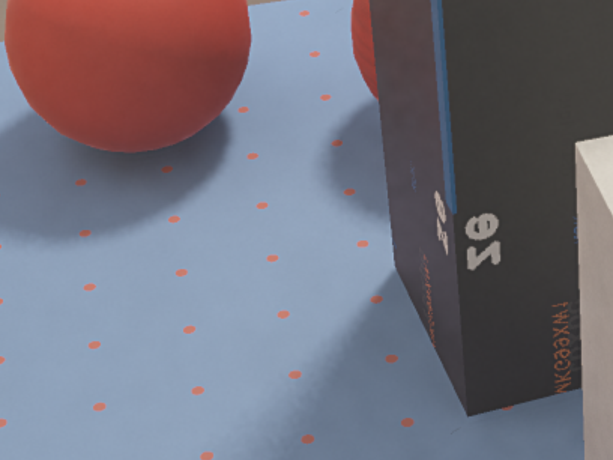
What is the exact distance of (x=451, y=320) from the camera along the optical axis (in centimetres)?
60.5

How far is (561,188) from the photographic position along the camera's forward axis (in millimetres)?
575

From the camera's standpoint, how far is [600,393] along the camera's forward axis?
53.5 cm

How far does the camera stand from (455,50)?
54.1 cm

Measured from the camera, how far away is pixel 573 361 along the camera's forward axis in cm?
61.2

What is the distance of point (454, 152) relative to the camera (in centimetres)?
55.9

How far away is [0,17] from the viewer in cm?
100.8
